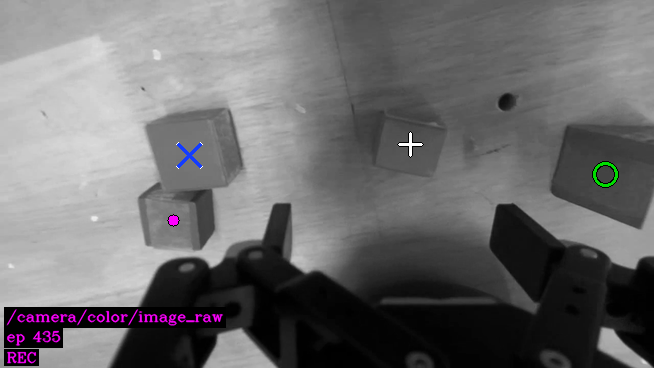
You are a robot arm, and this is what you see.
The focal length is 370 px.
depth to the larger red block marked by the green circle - 7.2 in
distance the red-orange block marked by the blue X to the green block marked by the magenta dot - 1.7 in
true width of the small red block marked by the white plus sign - 1.3 in
